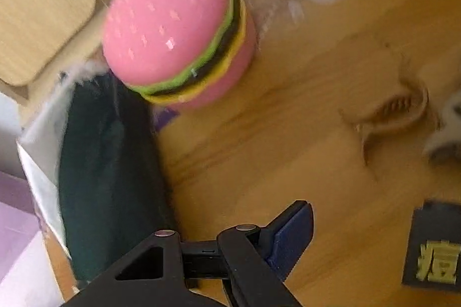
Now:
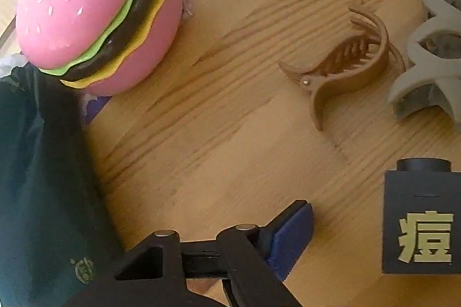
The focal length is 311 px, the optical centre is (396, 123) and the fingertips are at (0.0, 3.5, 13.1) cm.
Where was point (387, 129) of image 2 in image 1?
[419, 174]
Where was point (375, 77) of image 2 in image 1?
[414, 128]
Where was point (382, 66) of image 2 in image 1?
[421, 121]
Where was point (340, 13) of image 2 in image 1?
[391, 70]
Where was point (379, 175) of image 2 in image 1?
[408, 206]
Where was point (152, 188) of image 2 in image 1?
[215, 195]
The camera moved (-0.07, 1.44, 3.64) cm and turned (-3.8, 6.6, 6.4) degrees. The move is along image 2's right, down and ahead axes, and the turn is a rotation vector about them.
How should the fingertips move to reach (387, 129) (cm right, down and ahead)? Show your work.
In image 1: (419, 174)
Lens distortion: small
Without the rotation = (419, 174) rotated by (3.8, -6.6, -6.4) degrees = (387, 152)
Disparity in y = 152 - 129 = 23 px
Pixels from centre = 152 - 123 = 29 px
Depth = (focal length × move down - pixels from centre × move ahead) / disparity = (311 × 1.44 - 29 × 3.64) / 23 = (447.84 - 105.56) / 23 = 342.28 / 23 = 14.9 cm
Right of the camera = (x - centre x) × depth / focal length = (387 - 396) × 14.9 / 311 = -0.4 cm
Down from the camera = (y - centre y) × depth / focal length = (129 - 123) × 14.9 / 311 = 0.3 cm
Offset = (right, down, depth) - fingertips = (-0.4, 0.3, 14.9) - (0.0, 3.5, 13.1) = (-0.4, -3.2, 1.8) cm
Is that point where the fingertips would close? no
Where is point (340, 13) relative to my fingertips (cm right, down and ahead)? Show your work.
In image 1: (391, 70)
Lens distortion: too large to triangulate
Depth by eye ≈ 15.1 cm
Right of the camera ≈ -2.9 cm
Down from the camera ≈ -5.7 cm
Offset = (right, down, depth) - fingertips = (-2.9, -5.7, 15.1) - (0.0, 3.5, 13.1) = (-2.9, -9.2, 2.0) cm
Is that point where the fingertips would close? no
